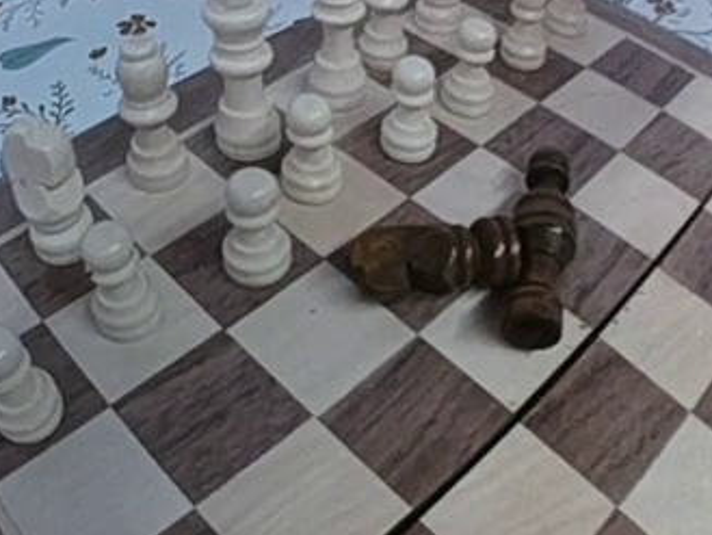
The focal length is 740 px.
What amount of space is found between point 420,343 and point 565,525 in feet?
0.166

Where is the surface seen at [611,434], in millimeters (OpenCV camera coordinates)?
(55, 35, 149)

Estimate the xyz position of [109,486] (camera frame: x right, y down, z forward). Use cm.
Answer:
(-4.7, 4.4, 13.5)

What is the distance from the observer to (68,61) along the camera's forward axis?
0.879 feet

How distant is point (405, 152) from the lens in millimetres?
197

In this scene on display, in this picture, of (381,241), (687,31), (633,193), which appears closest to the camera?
(381,241)

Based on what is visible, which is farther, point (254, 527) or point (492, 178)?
point (492, 178)

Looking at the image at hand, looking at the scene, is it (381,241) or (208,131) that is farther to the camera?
(208,131)

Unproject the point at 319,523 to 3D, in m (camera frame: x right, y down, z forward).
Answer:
(-0.006, 0.048, 0.134)

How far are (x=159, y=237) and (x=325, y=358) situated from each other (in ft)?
0.178

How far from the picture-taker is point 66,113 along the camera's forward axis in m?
0.247

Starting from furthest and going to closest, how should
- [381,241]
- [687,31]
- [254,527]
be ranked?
1. [687,31]
2. [381,241]
3. [254,527]

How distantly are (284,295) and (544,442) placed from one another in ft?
0.218

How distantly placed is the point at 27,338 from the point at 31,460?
0.104 ft

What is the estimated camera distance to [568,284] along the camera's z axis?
17.4 centimetres

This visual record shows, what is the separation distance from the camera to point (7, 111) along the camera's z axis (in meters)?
0.247

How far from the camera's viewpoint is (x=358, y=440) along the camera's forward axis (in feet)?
0.479

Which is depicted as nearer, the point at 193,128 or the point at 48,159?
the point at 48,159

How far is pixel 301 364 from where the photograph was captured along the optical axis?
0.157 metres

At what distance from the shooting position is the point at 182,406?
14.8 centimetres

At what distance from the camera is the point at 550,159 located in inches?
7.20

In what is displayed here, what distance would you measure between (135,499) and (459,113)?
140 millimetres

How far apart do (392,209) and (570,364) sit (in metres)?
0.060
